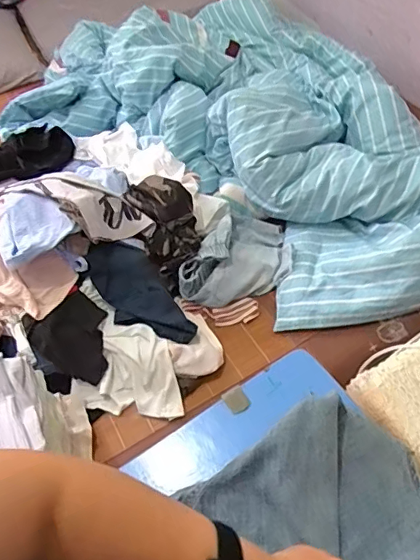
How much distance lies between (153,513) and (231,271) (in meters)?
0.746

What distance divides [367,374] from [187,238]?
1.830 feet

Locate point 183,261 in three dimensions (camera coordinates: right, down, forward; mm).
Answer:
(-54, -40, 1031)

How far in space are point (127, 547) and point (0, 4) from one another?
6.654 feet

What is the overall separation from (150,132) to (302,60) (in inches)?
19.61

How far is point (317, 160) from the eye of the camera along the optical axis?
1.090m

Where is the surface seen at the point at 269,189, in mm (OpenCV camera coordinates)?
(135, -206, 1096)

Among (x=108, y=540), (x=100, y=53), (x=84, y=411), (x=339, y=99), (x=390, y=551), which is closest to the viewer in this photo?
(x=108, y=540)

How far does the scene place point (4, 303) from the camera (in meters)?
1.028

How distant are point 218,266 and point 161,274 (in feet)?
0.412

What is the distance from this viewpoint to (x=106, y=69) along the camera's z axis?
4.692 ft

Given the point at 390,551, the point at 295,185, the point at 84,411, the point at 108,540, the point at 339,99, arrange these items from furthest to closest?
1. the point at 339,99
2. the point at 295,185
3. the point at 84,411
4. the point at 390,551
5. the point at 108,540

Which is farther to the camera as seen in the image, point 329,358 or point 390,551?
point 329,358

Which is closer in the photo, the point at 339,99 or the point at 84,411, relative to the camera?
the point at 84,411

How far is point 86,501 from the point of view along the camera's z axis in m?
0.333

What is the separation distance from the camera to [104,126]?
4.710 feet

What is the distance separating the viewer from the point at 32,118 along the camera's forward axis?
1.475 meters

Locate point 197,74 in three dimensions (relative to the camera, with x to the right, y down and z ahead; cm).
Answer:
(-3.2, -56.2, 132.5)

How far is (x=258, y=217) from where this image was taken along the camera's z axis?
1206 millimetres

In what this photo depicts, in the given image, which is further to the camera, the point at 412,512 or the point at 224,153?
the point at 224,153

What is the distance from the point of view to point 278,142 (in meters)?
1.090

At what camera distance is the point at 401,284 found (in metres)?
0.971

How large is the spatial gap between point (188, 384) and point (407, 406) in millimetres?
489
